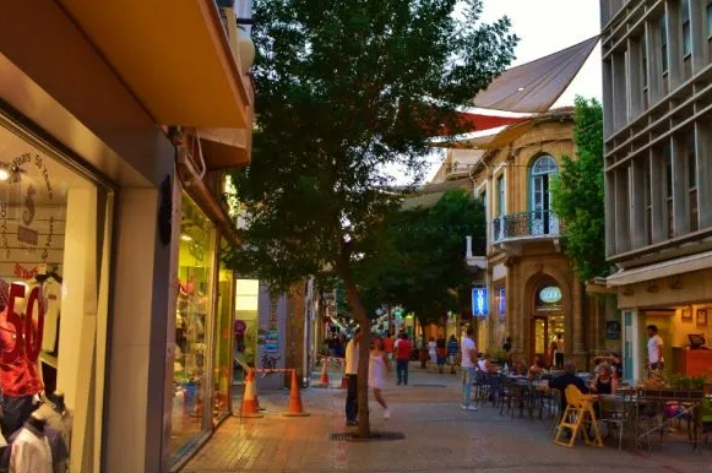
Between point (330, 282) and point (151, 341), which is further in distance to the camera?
point (330, 282)

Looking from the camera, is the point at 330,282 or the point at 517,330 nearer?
the point at 330,282

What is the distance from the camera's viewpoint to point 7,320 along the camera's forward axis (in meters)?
5.70

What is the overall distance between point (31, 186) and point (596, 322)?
2625 cm

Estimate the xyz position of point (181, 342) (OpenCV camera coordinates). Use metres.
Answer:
(-2.29, 1.40, 10.26)

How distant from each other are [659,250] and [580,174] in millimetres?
8930

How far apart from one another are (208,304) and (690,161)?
10883 millimetres

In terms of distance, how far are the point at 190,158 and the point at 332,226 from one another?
3.93m

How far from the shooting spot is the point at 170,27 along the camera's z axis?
5472mm

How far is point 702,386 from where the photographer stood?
37.9 ft

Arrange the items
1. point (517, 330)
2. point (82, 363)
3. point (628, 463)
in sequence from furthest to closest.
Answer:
1. point (517, 330)
2. point (628, 463)
3. point (82, 363)

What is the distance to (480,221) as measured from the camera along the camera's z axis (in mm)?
38354

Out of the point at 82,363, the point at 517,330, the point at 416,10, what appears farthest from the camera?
the point at 517,330

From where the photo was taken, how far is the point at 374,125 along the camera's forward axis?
12216 millimetres

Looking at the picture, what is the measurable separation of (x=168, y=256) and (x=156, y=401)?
4.76 feet

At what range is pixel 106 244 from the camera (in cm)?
718

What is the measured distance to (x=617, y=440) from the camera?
1182 centimetres

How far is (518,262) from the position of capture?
32.0 metres

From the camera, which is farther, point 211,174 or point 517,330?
point 517,330

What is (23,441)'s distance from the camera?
5734 mm

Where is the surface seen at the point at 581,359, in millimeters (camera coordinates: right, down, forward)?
(8457, 4617, 28564)

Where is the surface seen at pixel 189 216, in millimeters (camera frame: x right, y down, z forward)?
(-2200, -264, 10338)

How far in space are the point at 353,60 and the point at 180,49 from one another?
6.17 meters
